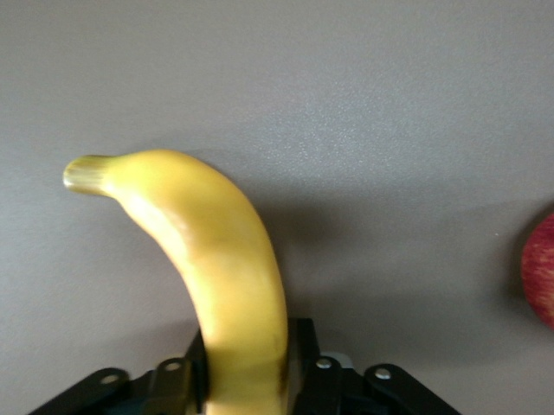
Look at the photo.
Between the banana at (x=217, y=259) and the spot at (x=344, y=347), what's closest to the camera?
banana at (x=217, y=259)
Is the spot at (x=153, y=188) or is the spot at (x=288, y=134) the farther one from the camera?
spot at (x=288, y=134)
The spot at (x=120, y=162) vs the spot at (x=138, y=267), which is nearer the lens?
spot at (x=120, y=162)
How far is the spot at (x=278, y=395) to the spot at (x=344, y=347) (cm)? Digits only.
4.3
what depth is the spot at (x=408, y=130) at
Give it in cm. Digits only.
15.0
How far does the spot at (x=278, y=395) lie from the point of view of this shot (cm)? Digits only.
13.4
